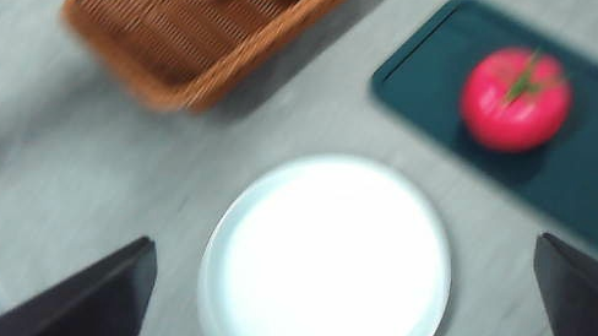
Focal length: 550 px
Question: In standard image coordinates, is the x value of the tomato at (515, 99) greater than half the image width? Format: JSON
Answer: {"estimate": "yes"}

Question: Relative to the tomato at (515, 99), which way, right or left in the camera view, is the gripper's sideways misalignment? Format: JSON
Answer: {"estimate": "left"}

